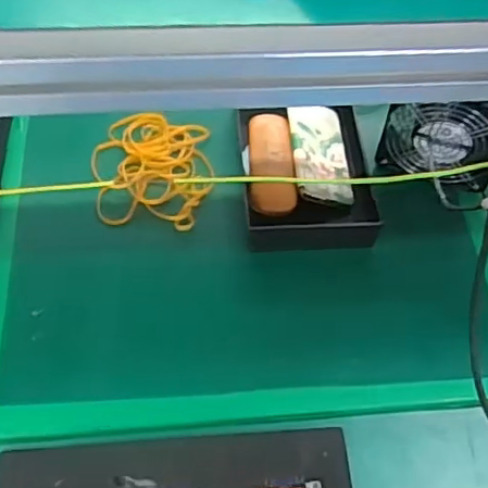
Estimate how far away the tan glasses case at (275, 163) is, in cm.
84.7
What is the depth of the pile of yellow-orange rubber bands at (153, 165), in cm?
85.4
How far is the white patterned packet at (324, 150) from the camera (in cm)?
85.2
